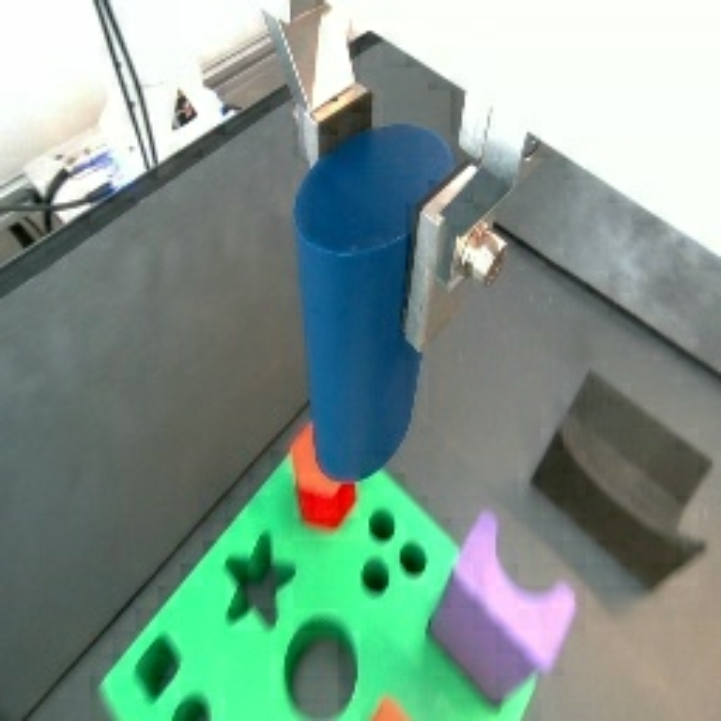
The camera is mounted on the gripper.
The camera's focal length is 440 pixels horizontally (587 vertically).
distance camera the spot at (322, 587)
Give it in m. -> The distance between the lens and the spot at (322, 587) is 0.339 m.
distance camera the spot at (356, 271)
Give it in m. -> The distance between the lens and the spot at (356, 271) is 0.118 m.
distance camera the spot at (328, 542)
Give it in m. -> The distance between the lens and the spot at (328, 542) is 0.355 m.
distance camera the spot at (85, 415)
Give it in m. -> The distance between the lens and the spot at (85, 415) is 0.358 m.
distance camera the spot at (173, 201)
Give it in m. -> The distance between the lens and the spot at (173, 201) is 0.393 m.
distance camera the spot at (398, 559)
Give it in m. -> The distance between the lens and the spot at (398, 559) is 0.349 m.
